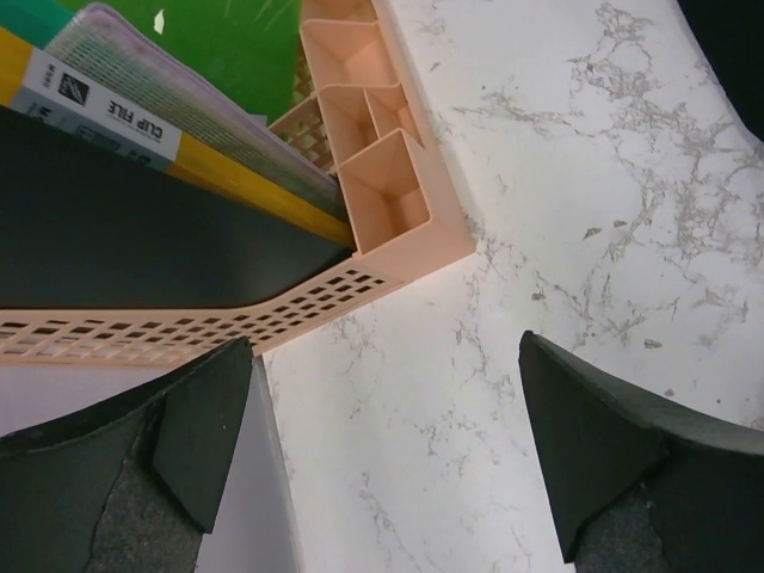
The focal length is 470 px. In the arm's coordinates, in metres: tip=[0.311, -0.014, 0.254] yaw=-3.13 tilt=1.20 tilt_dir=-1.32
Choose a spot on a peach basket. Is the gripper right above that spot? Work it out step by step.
Peach basket: at (356, 119)
Spot straight below the gripper: (556, 380)
Gap right in the image ≈ -0.144 m
Gap up in the image ≈ 0.239 m
Image right, in the arm's axes = (cos(yaw), sin(yaw)) = (cos(-3.13), sin(-3.13)) = (-1.000, -0.012)
Image up, in the arm's axes = (-sin(yaw), cos(yaw)) = (0.012, -1.000)
Move = gap right × image right + gap up × image up = -0.144 × (-1.000, -0.012) + 0.239 × (0.012, -1.000) = (0.147, -0.237) m
Goal = tip + move = (0.311, -0.014) + (0.147, -0.237) = (0.458, -0.251) m
Distance to move = √(0.147² + (-0.237)²) = 0.279 m
Lined up (within 0.02 m)? 0.279 ≥ 0.02, so no
